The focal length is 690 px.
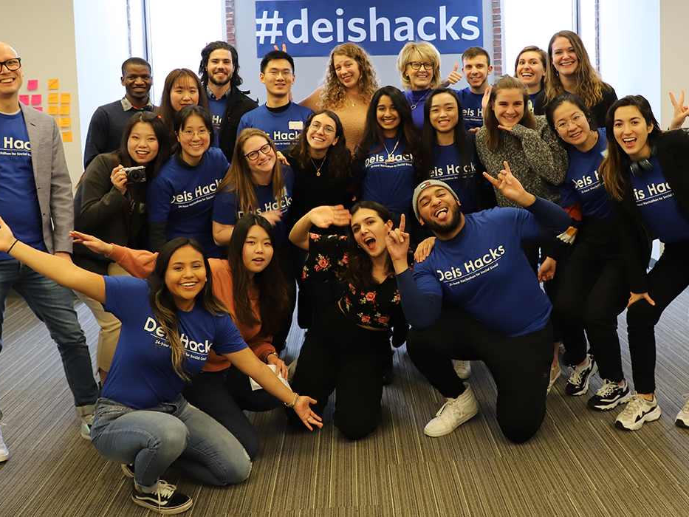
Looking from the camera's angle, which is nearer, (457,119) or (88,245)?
(88,245)

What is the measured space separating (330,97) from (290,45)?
3326 mm

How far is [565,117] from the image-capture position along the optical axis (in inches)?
121

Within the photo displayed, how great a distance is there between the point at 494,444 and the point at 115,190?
1936 millimetres

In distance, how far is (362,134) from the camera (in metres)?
3.47

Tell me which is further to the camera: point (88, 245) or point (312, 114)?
point (312, 114)

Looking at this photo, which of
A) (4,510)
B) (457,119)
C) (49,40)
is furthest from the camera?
(49,40)

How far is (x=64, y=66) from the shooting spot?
5.42 metres

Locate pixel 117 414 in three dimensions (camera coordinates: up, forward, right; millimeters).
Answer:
(-552, 2389, -804)

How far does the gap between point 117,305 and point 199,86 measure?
154 cm

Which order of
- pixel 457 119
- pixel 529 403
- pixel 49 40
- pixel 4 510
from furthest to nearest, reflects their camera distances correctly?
pixel 49 40 → pixel 457 119 → pixel 529 403 → pixel 4 510

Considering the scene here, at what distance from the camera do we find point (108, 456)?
7.75ft

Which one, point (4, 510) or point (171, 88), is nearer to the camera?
point (4, 510)

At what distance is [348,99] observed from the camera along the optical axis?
369cm

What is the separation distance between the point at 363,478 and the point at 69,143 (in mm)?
4141

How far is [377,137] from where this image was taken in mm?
3324

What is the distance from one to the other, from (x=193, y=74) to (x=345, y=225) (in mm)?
1141

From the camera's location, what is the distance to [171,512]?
2329mm

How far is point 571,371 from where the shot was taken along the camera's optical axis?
361 centimetres

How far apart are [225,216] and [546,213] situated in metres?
1.43

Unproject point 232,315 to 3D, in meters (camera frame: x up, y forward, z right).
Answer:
(-0.23, 2.74, -0.45)

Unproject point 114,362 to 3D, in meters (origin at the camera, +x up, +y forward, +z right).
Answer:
(-0.37, 2.44, -0.83)

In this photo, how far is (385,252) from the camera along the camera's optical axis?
292 cm
